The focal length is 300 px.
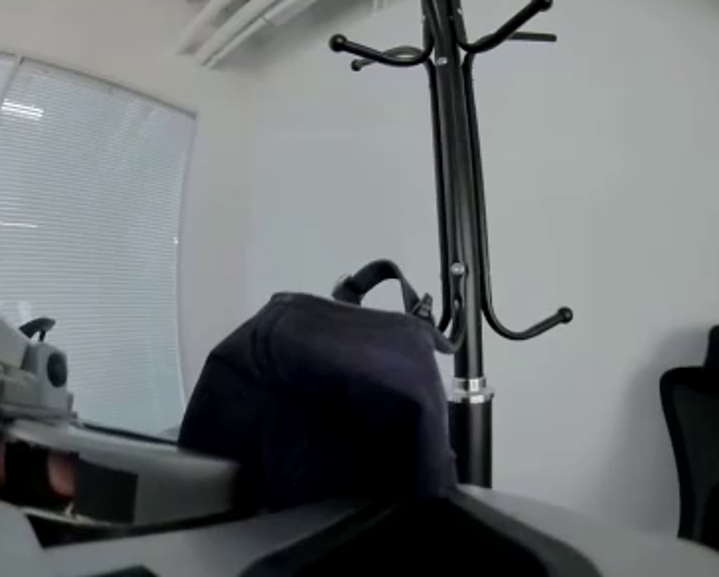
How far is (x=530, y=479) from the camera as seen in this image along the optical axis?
2.333 feet

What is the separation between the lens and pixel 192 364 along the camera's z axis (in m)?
1.56

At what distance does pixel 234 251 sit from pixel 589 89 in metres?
1.78

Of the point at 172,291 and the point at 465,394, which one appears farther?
the point at 172,291

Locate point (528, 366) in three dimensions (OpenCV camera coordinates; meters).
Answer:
(0.495, 0.224, 0.766)

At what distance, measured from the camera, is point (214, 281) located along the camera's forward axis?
5.618 feet

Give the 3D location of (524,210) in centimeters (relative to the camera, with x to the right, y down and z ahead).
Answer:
(48.6, -25.2, 81.3)

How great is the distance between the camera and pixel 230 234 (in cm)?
175.3

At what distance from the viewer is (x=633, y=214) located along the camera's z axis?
616mm

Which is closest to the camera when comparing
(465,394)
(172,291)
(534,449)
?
(465,394)

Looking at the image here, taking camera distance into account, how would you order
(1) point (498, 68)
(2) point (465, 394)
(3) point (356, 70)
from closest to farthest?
(2) point (465, 394), (3) point (356, 70), (1) point (498, 68)

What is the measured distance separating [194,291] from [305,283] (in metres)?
0.74

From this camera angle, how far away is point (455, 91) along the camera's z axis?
297 millimetres

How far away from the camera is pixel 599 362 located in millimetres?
638

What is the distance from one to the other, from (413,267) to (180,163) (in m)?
1.54

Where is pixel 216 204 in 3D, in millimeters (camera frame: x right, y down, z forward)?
(-863, -511, 1773)

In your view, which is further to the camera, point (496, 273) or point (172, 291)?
point (172, 291)

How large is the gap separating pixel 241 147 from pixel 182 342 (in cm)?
121.1

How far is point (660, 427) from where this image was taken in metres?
0.50

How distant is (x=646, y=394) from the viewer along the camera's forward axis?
54.2cm

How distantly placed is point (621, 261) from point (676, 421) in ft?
1.49

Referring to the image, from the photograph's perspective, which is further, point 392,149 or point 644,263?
point 392,149

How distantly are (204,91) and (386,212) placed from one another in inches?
63.67
